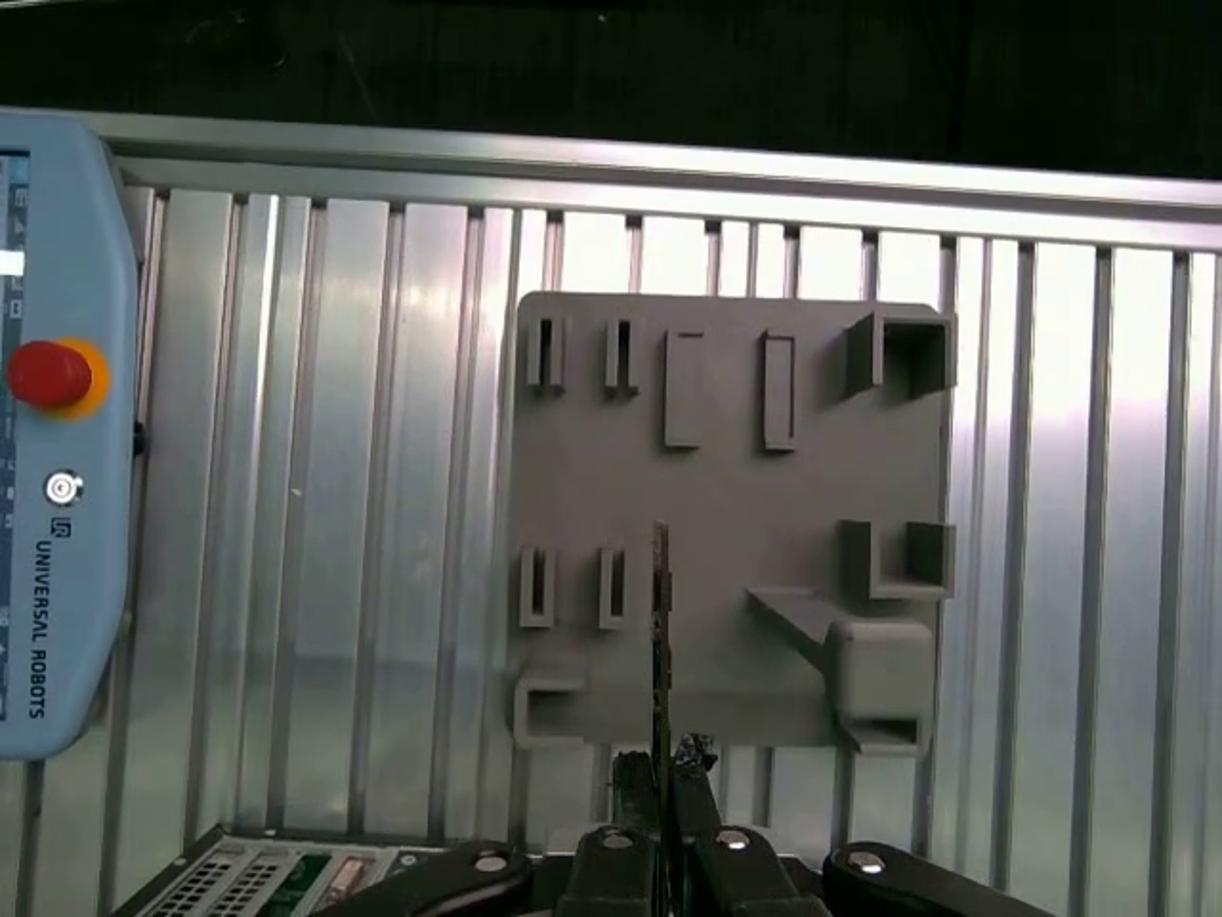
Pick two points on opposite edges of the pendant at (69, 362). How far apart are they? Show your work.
Physical size: about 28.4 cm
Endpoints: (69, 119), (69, 744)
Apparent size = 744 - 119 = 625 px
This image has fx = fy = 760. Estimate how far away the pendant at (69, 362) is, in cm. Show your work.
Depth = focal length * physical size / apparent size = 760 * 28.4 / 625 = 34.5 cm
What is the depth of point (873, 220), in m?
0.376
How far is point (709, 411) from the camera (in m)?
0.365
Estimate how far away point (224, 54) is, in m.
1.155
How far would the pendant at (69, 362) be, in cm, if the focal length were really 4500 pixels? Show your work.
Depth = focal length * physical size / apparent size = 4500 * 28.4 / 625 = 204.5 cm
